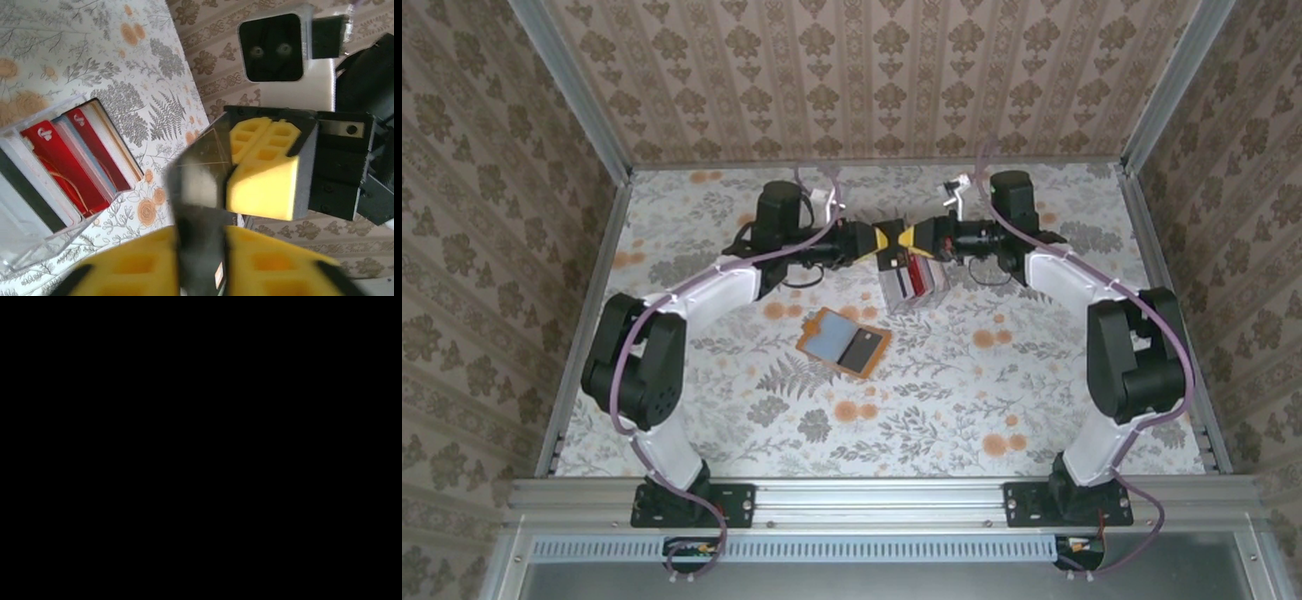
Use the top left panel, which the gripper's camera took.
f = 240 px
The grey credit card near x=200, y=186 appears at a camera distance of 8.8 cm.
